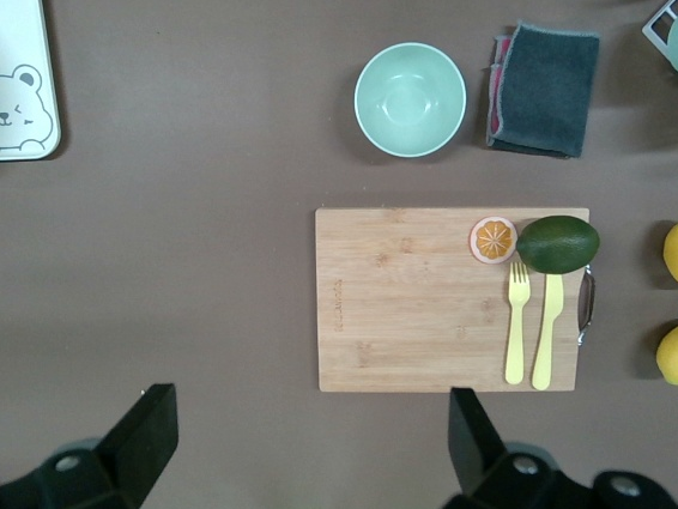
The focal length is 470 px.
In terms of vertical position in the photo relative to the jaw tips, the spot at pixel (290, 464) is further down.
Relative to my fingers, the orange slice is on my right.
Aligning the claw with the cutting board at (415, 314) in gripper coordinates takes 9.8 cm to the right and 9.4 cm down.
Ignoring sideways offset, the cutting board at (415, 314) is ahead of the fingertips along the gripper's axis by 40.7 cm.
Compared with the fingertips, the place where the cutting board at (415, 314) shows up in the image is higher.
